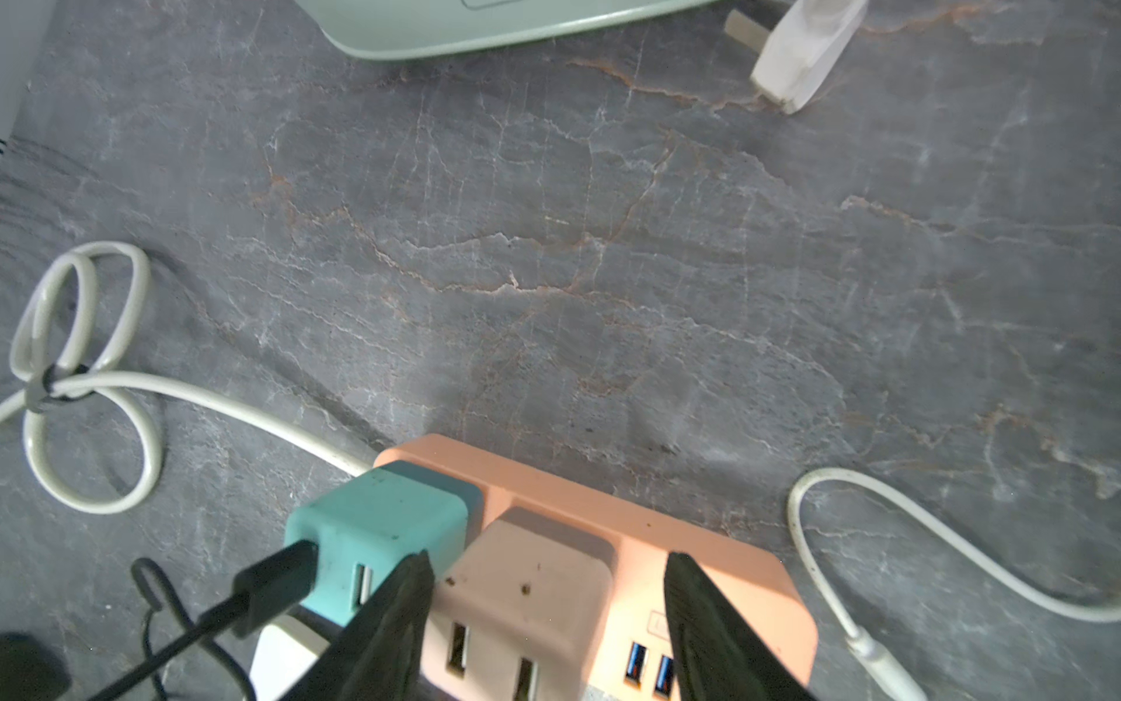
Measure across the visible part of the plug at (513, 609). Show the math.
Actual size ≈ 4.0 cm
Edges: (435, 590), (602, 631)
Apparent size = sqrt((602 - 435)^2 + (631 - 590)^2) = 172 px
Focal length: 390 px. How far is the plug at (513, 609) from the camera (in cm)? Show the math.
Depth = focal length * actual size / apparent size = 390 * 4.0 / 172 = 9.1 cm
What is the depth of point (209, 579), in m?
0.219
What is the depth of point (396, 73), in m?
0.196
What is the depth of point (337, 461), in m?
0.194
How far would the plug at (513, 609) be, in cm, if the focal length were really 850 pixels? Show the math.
Depth = focal length * actual size / apparent size = 850 * 4.0 / 172 = 19.8 cm
